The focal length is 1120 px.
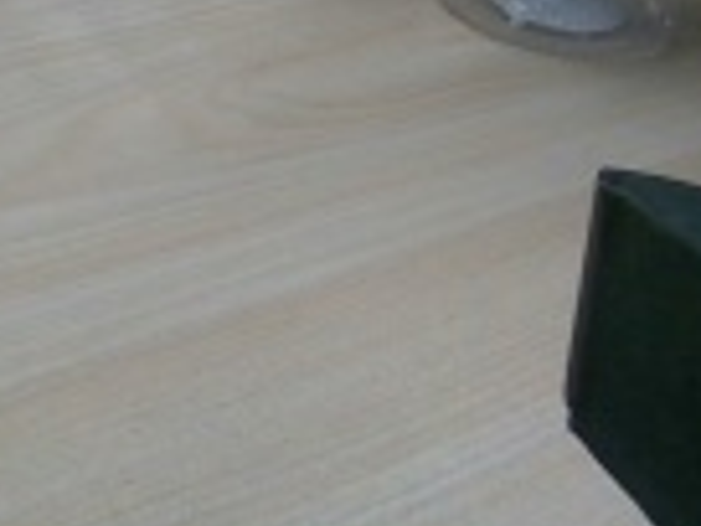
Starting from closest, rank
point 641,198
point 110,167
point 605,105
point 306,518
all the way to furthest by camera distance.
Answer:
point 641,198
point 306,518
point 110,167
point 605,105

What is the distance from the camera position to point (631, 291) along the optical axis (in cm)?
10.1

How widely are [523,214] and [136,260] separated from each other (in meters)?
0.094

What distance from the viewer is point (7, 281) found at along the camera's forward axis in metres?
0.222

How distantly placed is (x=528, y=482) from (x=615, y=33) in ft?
0.584

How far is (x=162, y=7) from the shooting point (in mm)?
331

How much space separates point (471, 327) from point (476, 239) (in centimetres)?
3.2

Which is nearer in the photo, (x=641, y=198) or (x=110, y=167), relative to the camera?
(x=641, y=198)

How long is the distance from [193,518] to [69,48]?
15.9 cm

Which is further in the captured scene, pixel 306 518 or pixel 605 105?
pixel 605 105

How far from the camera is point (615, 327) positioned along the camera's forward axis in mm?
103

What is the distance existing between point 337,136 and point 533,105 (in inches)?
2.42

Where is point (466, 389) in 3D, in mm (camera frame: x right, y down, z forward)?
(20, 23, 228)

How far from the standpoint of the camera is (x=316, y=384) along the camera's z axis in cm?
22.0

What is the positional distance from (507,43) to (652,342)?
0.861ft

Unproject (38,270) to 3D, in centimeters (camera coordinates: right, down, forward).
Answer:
(-6.4, 0.2, 22.7)

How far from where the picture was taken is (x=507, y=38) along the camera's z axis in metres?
0.350

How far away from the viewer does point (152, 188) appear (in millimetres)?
258

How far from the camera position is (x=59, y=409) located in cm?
19.9

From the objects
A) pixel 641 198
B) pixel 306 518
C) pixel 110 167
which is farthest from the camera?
pixel 110 167

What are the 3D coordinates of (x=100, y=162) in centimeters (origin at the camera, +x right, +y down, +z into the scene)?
(-5.9, -2.4, 26.2)

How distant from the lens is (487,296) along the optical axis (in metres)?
0.252
